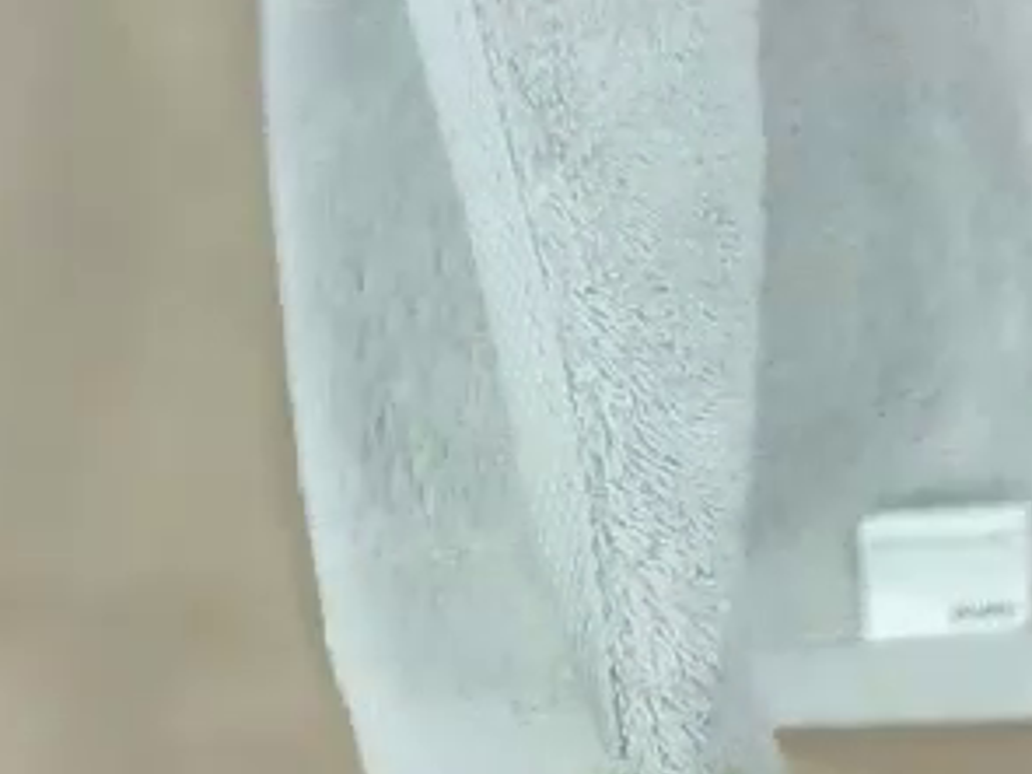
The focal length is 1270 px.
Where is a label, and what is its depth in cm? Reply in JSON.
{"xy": [946, 572], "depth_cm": 23.2}
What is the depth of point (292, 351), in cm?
24.9
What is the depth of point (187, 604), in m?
0.260
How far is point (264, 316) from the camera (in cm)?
25.0
